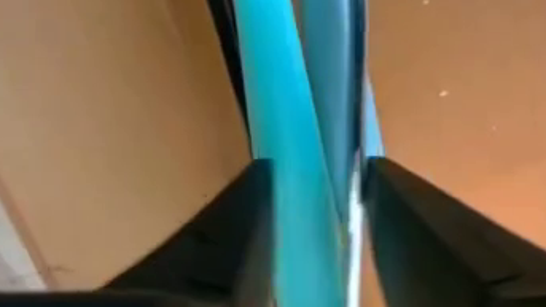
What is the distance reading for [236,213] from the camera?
0.080 metres

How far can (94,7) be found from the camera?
12.9cm

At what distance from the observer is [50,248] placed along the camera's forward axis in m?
0.165

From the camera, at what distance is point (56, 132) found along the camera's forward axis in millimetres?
147

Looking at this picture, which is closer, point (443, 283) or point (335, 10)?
point (443, 283)

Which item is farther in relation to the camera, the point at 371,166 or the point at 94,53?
the point at 94,53

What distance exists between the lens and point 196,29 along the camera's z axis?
12.9cm

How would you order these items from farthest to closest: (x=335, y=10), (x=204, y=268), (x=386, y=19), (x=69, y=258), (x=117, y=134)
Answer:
(x=69, y=258), (x=117, y=134), (x=386, y=19), (x=335, y=10), (x=204, y=268)

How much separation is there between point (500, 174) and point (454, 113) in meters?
0.022

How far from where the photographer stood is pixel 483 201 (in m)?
0.141

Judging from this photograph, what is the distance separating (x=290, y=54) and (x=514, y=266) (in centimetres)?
5.2

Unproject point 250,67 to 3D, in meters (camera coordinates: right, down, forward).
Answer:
(-0.004, -0.016, 0.097)

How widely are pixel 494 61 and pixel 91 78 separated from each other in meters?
0.103

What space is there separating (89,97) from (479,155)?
0.105 metres

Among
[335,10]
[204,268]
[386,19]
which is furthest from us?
[386,19]

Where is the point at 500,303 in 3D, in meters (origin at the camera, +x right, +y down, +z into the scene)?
(0.024, 0.016, 0.057)

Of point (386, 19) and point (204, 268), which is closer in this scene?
point (204, 268)

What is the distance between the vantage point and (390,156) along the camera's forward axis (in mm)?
136

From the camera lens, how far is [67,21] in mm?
132

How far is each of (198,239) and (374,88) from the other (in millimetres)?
73

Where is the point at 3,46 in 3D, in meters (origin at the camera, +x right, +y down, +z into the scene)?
(-0.072, -0.028, 0.137)

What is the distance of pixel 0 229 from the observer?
164 mm

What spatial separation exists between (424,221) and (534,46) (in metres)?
0.070
